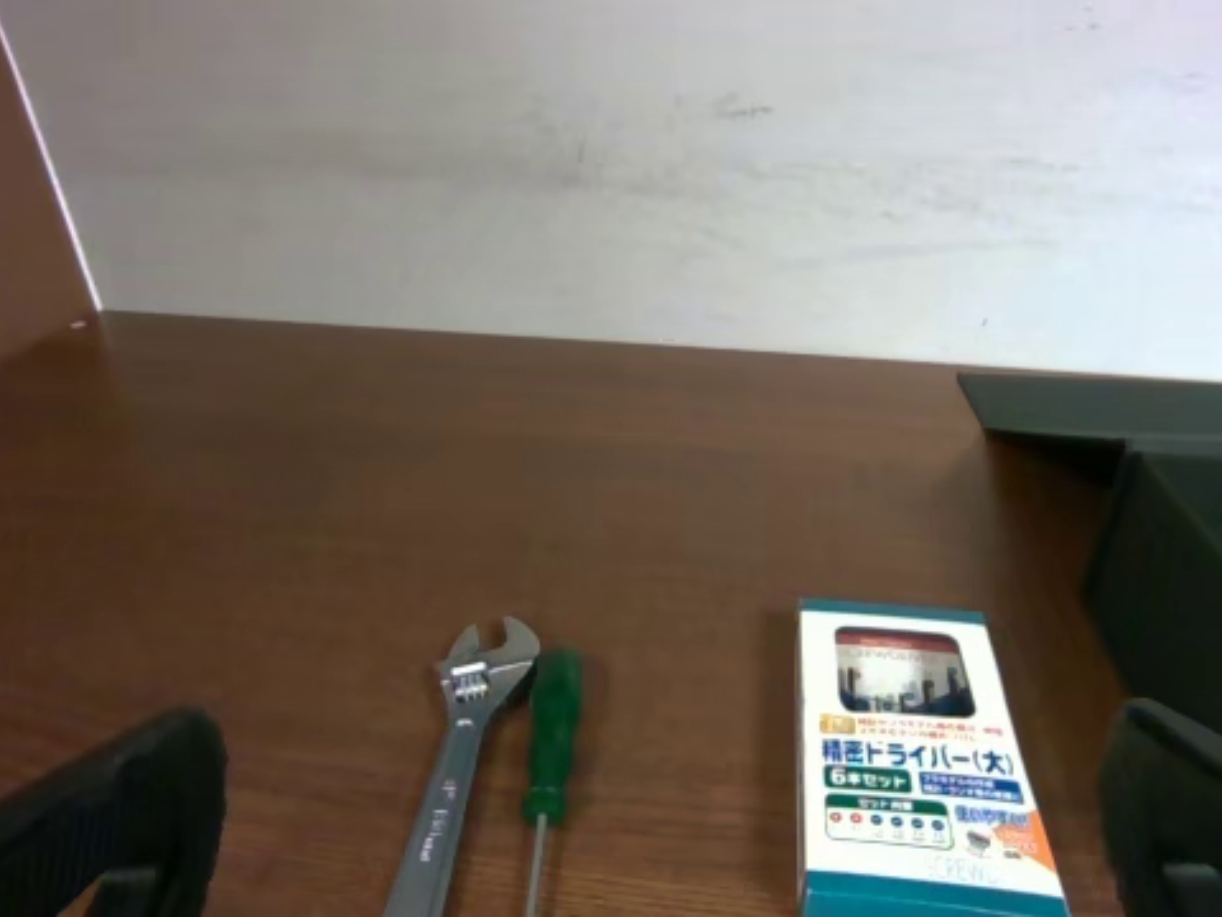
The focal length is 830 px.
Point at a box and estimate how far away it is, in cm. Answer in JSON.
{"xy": [920, 818], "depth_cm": 25.6}
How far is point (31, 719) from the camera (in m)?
0.309
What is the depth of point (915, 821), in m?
0.256
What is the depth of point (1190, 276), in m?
0.563
